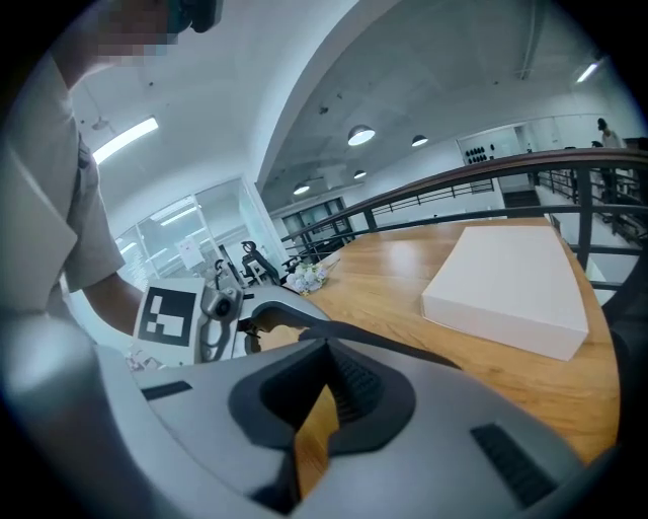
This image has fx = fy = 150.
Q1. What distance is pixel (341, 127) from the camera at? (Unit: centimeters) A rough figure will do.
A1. 293 centimeters

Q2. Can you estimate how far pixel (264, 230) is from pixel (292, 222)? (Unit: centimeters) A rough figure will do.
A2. 295 centimeters

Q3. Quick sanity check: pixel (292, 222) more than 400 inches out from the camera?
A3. no

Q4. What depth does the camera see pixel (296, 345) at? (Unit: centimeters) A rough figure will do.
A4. 9 centimeters

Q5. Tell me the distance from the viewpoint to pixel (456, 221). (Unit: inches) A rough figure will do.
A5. 25 inches

